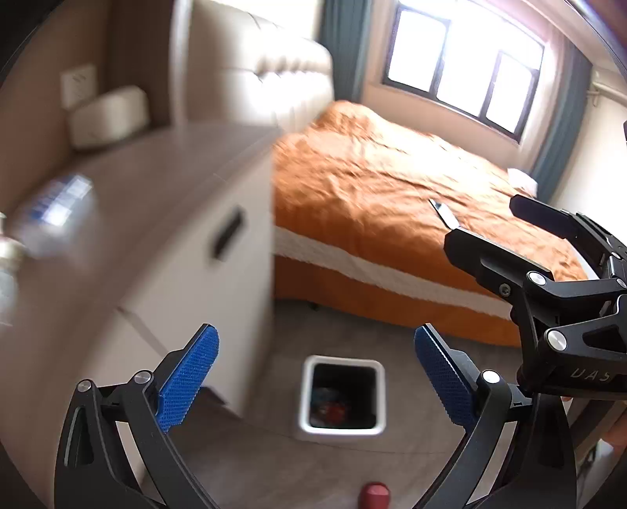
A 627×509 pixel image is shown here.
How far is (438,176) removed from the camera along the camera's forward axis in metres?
1.027

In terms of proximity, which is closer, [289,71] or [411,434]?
[411,434]

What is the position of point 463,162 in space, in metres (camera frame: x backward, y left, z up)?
(-1.365, -1.056, 0.708)

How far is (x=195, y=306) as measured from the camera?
0.241 m

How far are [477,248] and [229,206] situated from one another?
0.829 feet

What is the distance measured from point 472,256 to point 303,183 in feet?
2.275

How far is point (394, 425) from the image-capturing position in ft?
2.363

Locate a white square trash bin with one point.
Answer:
[340,428]

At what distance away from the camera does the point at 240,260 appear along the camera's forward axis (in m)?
0.354

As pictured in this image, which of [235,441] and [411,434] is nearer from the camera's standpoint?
[235,441]

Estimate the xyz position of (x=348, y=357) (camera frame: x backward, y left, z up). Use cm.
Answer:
(-90.6, -14.0, -38.1)

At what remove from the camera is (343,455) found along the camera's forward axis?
2.075 feet

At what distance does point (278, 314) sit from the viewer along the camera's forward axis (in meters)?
1.001

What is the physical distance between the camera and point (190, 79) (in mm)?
413

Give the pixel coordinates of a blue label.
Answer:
(55, 212)

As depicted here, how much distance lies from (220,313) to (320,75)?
5.455ft

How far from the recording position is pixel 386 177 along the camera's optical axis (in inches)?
34.60

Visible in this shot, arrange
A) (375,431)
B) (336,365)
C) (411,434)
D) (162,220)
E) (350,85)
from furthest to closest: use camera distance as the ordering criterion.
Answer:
(350,85) > (411,434) > (336,365) > (375,431) > (162,220)

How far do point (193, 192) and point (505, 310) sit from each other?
0.964 metres
